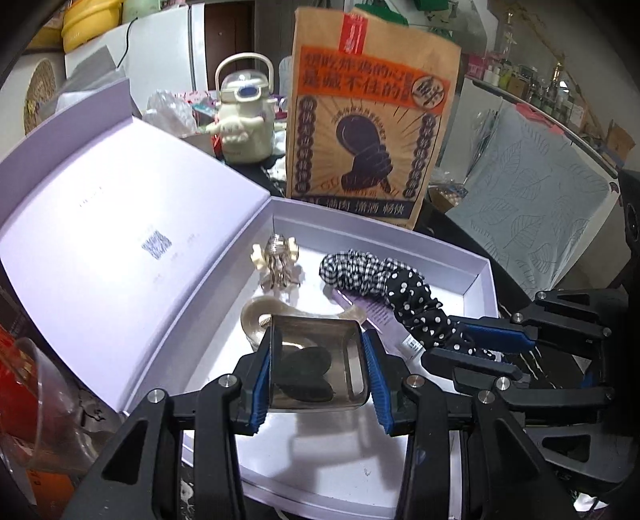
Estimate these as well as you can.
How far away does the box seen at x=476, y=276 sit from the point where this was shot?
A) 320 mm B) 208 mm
B
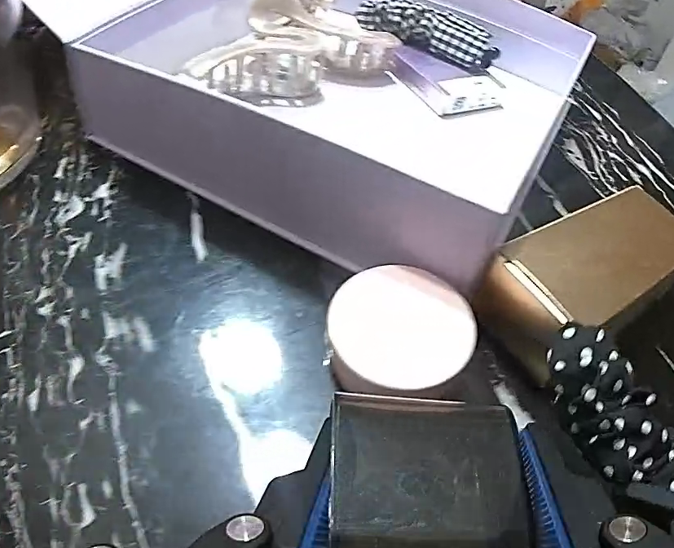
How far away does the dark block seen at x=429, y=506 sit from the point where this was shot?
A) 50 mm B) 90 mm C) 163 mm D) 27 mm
B
